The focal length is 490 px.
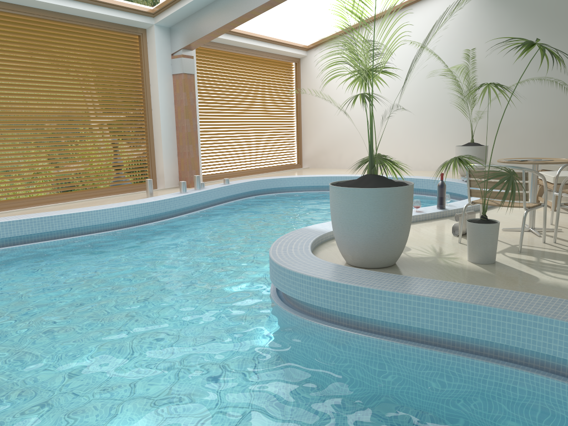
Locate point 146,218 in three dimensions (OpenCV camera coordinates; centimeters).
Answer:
(-208, 8, 742)

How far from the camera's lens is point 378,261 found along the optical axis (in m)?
3.76

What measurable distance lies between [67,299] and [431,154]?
9.71m

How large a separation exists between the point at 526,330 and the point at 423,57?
10.2 meters

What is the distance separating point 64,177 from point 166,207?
2089mm

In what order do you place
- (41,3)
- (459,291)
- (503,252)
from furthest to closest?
(41,3)
(503,252)
(459,291)

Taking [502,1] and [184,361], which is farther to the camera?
[502,1]

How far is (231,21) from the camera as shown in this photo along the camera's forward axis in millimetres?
8536

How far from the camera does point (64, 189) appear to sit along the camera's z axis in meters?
8.35

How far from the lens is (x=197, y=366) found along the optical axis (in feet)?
9.35

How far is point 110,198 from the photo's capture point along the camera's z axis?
8.39 m

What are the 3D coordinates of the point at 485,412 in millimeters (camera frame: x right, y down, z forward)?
(948, 940, 2312)

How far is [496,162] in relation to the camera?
36.4ft

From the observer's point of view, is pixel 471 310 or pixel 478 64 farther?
pixel 478 64

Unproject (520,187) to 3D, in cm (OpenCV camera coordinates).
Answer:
(202, -22, 420)

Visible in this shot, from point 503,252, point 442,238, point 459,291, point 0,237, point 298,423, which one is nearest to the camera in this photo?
point 298,423

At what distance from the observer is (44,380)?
273cm

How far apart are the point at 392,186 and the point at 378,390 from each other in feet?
5.39

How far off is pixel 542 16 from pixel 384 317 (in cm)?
971

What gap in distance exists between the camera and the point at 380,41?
1217 cm

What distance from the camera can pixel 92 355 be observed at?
3.02 metres

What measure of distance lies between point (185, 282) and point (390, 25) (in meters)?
9.79

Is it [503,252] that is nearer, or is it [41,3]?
[503,252]
